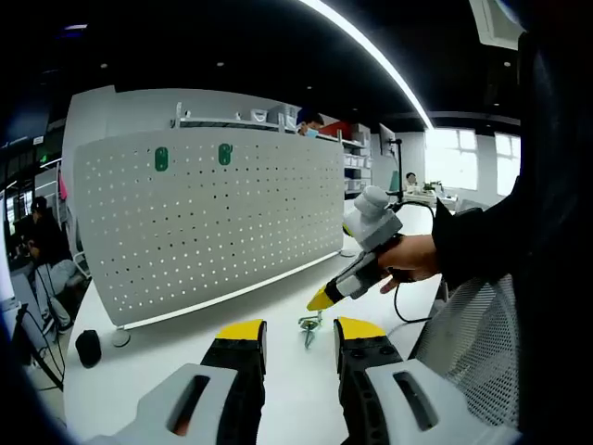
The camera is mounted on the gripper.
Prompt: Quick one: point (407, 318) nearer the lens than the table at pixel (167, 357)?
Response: No

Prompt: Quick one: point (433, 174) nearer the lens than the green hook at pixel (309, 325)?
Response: No

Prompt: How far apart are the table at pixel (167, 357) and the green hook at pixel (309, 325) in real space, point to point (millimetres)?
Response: 264

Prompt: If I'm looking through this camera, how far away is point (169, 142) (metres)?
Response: 0.274

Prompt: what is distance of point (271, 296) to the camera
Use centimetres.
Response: 42.9

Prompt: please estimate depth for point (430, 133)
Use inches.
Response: 167.2

